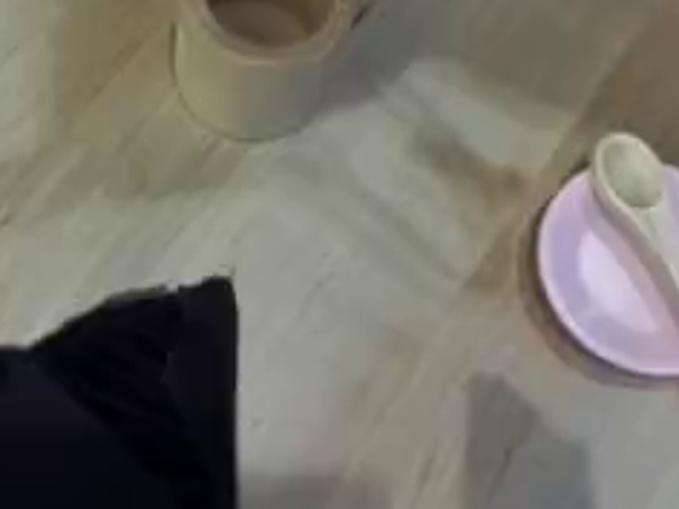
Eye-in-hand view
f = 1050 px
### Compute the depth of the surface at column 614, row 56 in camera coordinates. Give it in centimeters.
42.0 cm

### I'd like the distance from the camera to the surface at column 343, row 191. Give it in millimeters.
382 mm

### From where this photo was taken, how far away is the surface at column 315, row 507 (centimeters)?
34.5 cm

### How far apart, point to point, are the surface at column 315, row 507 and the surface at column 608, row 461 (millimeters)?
102 mm

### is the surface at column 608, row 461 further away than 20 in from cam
no

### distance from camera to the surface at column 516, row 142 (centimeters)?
40.1 cm

